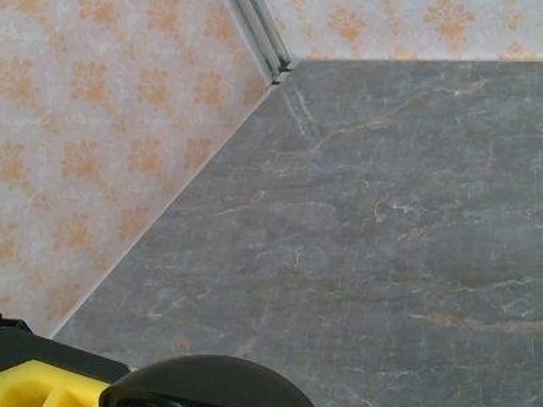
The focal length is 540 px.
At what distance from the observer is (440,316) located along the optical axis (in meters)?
0.42

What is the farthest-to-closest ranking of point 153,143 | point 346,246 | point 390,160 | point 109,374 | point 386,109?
point 153,143, point 386,109, point 390,160, point 346,246, point 109,374

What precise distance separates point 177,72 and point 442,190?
417 mm

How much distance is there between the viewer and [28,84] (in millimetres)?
617

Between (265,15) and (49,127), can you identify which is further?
(265,15)

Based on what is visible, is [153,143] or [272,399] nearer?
[272,399]

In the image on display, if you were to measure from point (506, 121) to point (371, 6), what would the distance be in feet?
0.81

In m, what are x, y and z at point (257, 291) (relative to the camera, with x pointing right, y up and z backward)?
(-0.014, -0.084, -0.517)

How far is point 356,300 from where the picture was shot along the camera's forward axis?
46.0cm

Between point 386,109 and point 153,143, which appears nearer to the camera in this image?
point 386,109

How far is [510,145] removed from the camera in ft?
1.68

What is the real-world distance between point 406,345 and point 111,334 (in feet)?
1.03

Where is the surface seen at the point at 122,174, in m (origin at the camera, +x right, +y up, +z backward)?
(-0.201, 0.039, -0.725)

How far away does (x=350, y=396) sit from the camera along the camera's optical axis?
1.314 feet

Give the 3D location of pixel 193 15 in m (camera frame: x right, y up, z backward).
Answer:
(-0.108, 0.258, -0.761)

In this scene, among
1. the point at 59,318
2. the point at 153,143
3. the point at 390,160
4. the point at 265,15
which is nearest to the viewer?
the point at 390,160

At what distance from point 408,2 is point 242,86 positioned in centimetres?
28.4

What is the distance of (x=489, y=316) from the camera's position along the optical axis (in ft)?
1.32

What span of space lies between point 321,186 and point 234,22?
13.90 inches

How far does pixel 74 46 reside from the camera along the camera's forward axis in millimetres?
649

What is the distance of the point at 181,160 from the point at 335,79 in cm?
24.3

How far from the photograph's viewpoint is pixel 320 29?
774 millimetres

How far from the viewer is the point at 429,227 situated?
1.584 ft
